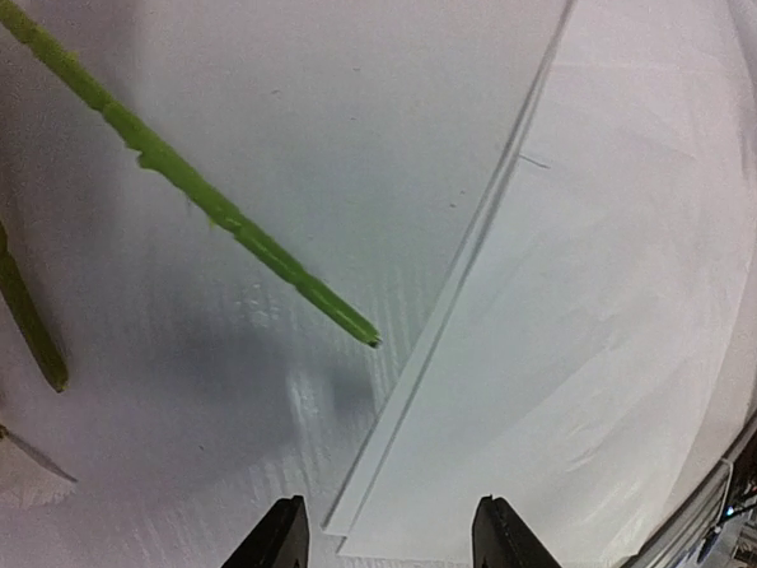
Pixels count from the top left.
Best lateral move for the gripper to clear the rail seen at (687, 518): left.
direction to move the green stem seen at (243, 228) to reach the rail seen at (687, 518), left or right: right
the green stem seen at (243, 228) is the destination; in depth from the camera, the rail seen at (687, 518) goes closer
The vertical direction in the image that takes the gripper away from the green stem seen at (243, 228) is down.
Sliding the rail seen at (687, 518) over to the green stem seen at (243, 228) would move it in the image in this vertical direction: up.
